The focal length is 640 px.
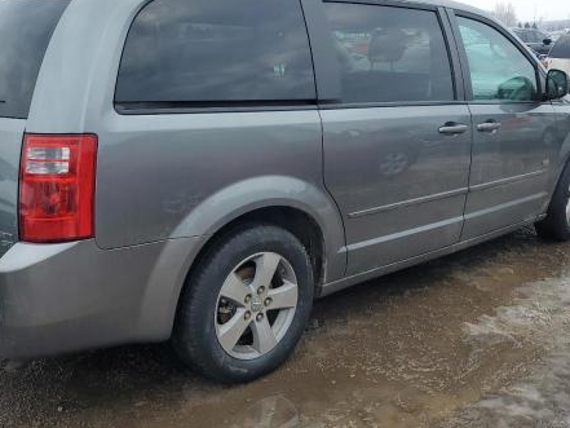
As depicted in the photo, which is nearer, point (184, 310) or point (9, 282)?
point (9, 282)

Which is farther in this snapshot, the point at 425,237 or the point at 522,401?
the point at 425,237

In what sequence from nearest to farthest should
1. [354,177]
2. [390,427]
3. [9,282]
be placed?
1. [9,282]
2. [390,427]
3. [354,177]

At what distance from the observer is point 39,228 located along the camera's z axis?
2.29m

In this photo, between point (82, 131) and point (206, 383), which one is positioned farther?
point (206, 383)

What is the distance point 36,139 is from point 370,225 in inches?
70.0

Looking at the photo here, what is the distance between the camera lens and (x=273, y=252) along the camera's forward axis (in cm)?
295

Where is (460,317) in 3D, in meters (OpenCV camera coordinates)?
(1.03, 0.60, 3.80)

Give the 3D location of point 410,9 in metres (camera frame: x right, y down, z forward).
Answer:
(0.72, -1.17, 3.69)

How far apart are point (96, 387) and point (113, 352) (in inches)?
13.3

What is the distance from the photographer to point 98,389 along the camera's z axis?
2.95 m

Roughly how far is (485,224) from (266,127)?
2.05 meters

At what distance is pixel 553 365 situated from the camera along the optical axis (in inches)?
128

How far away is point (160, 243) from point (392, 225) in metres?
1.48

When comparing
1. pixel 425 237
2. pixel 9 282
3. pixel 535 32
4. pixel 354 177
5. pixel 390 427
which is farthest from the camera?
pixel 535 32

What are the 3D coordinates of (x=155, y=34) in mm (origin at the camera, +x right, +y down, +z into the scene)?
(-516, -717, 2535)

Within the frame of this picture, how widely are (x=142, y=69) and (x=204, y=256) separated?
817 millimetres

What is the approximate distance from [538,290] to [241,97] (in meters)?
2.56

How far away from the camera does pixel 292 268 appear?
3063 millimetres

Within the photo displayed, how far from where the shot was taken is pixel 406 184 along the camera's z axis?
3.50 metres

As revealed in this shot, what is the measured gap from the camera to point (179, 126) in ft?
8.28

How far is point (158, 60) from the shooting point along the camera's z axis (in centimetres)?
253

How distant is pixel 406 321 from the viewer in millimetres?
3746
